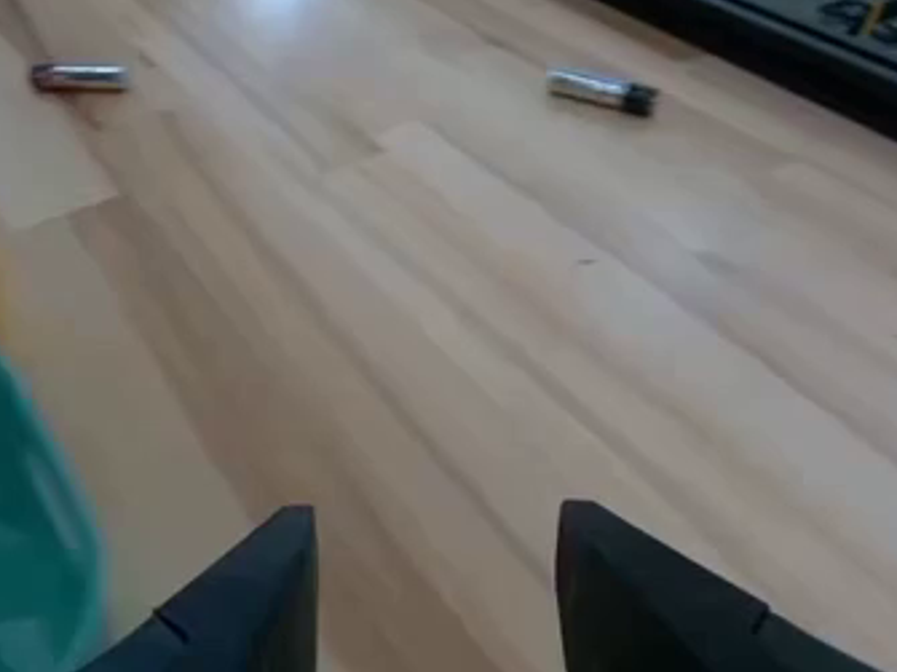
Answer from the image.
I need the approach-axis distance from the fingertips to the black-and-copper battery near column 54, row 78.
a) 12.1 inches
b) 24.1 inches
a)
Which way must you shift to be aligned with the black-and-copper battery near column 54, row 78: left or right?
a) left
b) right
a)
